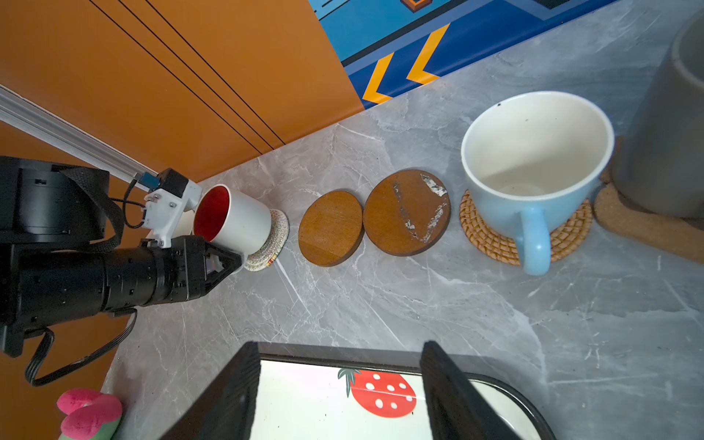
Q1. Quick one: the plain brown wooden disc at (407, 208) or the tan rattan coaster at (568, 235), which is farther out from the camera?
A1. plain brown wooden disc

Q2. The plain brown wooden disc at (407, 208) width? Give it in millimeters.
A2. 106

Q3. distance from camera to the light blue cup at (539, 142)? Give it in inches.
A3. 7.9

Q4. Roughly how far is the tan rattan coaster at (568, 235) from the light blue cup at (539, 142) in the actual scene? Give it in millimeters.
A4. 86

